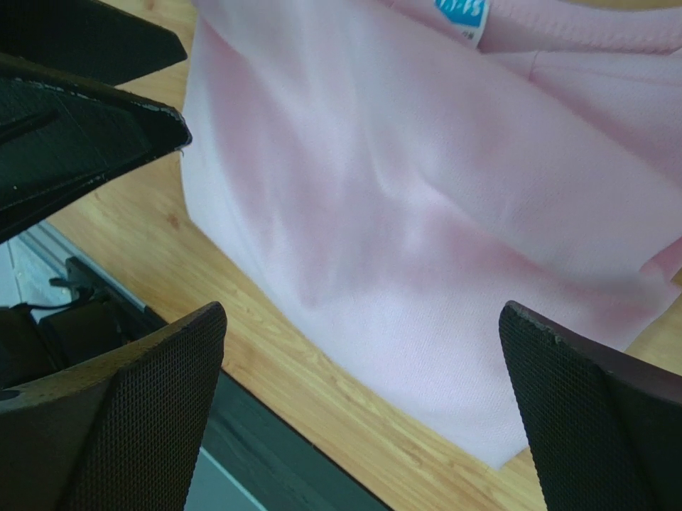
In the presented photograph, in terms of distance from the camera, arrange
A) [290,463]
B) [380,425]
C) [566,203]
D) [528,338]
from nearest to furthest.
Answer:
1. [528,338]
2. [566,203]
3. [380,425]
4. [290,463]

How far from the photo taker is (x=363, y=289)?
0.215m

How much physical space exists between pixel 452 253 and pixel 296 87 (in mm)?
110

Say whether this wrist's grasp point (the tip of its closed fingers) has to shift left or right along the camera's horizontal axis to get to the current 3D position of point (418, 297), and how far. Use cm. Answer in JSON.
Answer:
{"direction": "right", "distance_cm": 2.6}

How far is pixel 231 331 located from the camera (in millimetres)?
380

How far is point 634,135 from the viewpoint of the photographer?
159mm

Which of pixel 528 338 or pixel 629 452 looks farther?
pixel 528 338

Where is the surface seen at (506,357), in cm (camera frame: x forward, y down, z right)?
(14.4, 3.3, 5.3)

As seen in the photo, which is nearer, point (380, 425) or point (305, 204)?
point (305, 204)

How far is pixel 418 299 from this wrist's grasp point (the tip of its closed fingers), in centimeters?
5.6

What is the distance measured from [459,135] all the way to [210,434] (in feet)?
1.325

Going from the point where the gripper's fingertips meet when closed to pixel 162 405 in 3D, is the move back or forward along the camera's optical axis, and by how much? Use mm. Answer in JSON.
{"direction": "back", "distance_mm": 43}

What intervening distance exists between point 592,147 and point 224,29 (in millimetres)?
181

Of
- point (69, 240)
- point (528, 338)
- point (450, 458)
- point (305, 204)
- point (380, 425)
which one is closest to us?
point (528, 338)

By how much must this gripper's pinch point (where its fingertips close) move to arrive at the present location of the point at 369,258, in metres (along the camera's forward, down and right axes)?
(0.063, -0.015, 0.005)

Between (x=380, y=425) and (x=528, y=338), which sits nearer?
(x=528, y=338)

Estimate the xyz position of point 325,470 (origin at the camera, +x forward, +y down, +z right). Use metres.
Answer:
(0.353, 0.165, -0.012)

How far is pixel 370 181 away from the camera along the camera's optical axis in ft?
0.683

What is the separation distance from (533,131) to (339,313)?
0.120m

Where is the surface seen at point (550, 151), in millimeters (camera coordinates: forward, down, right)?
(147, -34, 69)

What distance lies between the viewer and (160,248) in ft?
1.348

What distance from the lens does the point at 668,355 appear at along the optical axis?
17.4cm

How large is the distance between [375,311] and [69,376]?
0.140 m

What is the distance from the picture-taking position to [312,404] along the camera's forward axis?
33.8cm

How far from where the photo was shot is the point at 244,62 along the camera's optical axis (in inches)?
9.12

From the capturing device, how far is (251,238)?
0.792ft
